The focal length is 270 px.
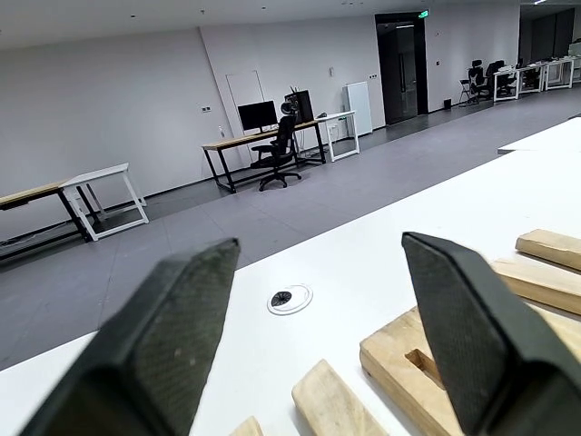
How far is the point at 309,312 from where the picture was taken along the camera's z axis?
12.71 inches

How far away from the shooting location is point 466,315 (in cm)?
6.1

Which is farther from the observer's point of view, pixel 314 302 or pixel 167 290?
pixel 314 302

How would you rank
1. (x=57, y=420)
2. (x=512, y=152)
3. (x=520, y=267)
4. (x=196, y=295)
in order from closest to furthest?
(x=57, y=420), (x=196, y=295), (x=520, y=267), (x=512, y=152)

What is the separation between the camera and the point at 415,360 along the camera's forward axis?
0.704ft

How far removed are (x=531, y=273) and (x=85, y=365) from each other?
341 millimetres

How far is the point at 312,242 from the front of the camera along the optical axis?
18.48 inches

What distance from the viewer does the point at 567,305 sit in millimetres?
234

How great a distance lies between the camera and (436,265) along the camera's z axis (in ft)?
0.243

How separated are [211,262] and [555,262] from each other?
14.50 inches

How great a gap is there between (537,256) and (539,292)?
0.083 metres

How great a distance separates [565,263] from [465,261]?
1.036 ft

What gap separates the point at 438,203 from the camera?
1.676 ft

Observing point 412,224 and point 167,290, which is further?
point 412,224

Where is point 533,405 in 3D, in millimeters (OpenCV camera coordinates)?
(40, 30, 47)

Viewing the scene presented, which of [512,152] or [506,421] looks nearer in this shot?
[506,421]

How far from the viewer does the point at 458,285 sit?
0.063 metres

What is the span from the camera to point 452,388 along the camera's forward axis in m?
0.069

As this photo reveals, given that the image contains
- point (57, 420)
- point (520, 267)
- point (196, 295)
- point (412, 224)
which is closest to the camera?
point (57, 420)

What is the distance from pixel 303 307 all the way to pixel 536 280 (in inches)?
9.19

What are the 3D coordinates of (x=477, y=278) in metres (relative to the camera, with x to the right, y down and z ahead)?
(0.040, 0.010, 0.062)

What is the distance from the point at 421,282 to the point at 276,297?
0.286 m

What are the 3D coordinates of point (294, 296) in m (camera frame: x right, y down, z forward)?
(-0.008, 0.082, 0.350)
